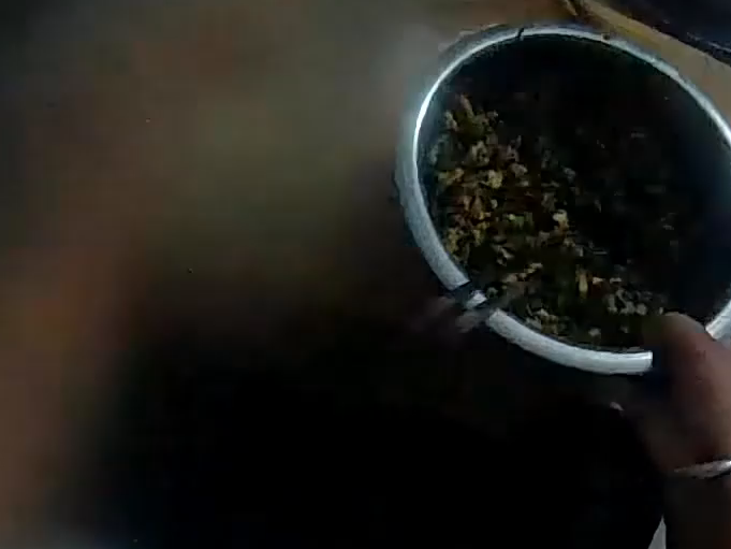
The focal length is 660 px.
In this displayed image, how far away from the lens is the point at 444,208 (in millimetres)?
406

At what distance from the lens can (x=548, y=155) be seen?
47.8cm

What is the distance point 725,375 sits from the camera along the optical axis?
1.458 ft

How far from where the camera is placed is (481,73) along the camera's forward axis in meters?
0.497
